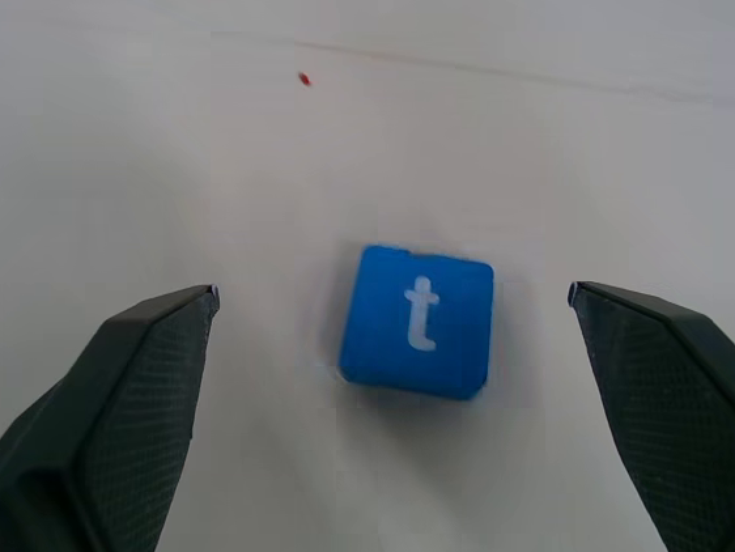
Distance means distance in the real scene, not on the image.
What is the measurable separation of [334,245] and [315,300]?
1.7 centimetres

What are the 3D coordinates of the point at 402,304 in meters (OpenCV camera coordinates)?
(0.008, 0.006, 0.117)

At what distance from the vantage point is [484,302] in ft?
0.383

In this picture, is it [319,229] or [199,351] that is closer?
[199,351]

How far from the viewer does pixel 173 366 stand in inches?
3.16

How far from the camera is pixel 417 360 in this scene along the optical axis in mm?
110

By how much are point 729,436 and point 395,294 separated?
0.069 metres

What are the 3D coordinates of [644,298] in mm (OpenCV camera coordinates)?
(47, 4, 87)

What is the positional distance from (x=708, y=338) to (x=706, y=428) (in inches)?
0.51

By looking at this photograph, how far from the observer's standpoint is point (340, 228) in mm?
144

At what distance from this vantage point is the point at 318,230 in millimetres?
144

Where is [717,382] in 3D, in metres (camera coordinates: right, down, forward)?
(0.043, 0.013, 0.063)

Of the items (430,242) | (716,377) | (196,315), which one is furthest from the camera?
(430,242)

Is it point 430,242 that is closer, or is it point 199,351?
point 199,351

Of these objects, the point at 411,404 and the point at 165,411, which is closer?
the point at 165,411

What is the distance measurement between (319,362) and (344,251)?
32 millimetres

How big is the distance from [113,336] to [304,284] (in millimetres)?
66

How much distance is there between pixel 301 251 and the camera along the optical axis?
0.140 meters

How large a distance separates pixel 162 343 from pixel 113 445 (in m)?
0.019

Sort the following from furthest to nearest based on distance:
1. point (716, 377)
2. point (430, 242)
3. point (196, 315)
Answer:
point (430, 242), point (196, 315), point (716, 377)

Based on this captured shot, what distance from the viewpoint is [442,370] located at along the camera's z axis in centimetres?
10.8

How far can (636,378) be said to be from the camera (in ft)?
0.261

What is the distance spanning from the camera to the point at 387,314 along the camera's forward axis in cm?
11.5
